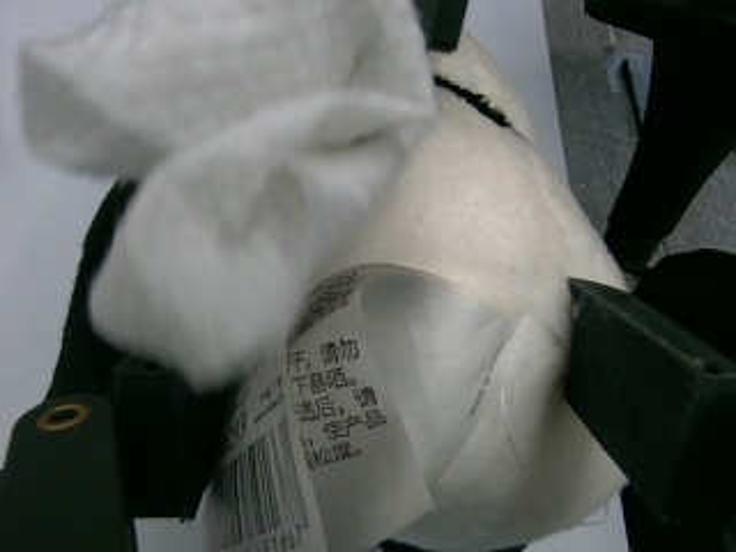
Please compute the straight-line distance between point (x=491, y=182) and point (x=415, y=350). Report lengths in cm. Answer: 4.1cm
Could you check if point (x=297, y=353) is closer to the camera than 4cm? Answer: no
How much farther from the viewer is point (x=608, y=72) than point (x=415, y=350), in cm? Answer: 124.6cm
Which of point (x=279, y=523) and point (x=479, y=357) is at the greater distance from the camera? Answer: point (x=479, y=357)
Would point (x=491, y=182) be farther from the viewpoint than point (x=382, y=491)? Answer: yes
